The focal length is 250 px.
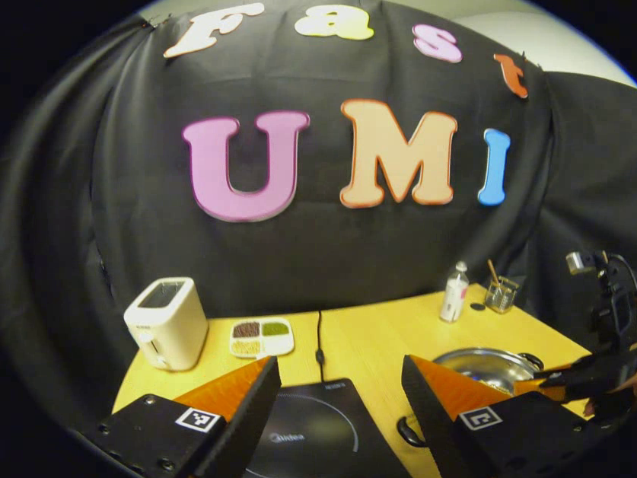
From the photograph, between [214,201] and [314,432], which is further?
[214,201]

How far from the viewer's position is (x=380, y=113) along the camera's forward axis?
49.9cm

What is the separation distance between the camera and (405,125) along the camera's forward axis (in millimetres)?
524

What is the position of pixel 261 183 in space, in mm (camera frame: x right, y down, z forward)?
(-134, -148, 542)

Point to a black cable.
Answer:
(319, 351)

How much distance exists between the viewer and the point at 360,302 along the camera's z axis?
27.19 inches

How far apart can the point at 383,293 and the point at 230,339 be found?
0.458 metres

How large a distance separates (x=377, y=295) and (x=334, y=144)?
0.494 m

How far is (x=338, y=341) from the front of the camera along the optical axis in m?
0.519

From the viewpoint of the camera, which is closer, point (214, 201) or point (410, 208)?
point (214, 201)

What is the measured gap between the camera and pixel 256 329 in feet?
1.785

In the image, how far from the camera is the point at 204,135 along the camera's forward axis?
1.585ft

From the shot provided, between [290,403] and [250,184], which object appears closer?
[290,403]

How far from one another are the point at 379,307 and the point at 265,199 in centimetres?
45.8

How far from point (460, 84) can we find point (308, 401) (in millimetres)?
947

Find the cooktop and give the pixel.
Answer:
[316,439]

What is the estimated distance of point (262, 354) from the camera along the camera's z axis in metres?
0.459

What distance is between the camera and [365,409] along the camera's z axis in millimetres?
277

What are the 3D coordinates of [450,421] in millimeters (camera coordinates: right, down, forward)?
(49, 80, 57)

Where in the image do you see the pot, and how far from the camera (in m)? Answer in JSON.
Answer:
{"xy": [484, 363], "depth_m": 0.304}
